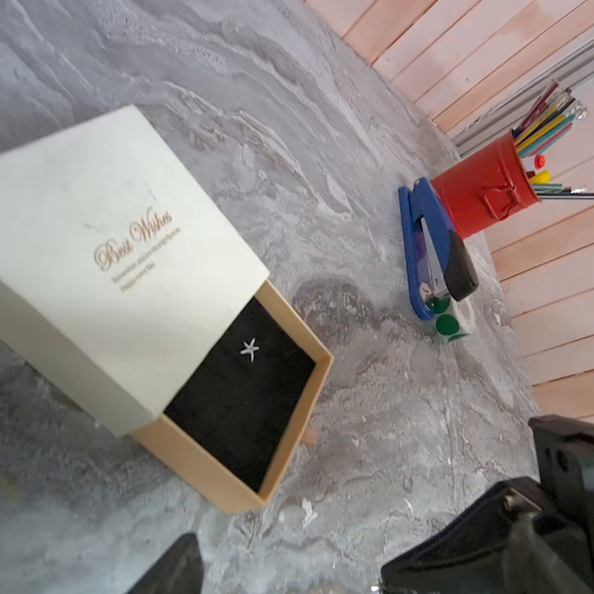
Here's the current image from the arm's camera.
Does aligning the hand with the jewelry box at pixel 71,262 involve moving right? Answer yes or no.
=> No
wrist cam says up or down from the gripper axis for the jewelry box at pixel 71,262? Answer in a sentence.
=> Camera frame says up.
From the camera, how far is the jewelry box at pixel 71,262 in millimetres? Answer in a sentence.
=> The jewelry box at pixel 71,262 sits about 136 mm away.
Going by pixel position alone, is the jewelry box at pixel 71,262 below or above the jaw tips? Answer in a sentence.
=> In the photo, the jewelry box at pixel 71,262 is above the jaw tips.
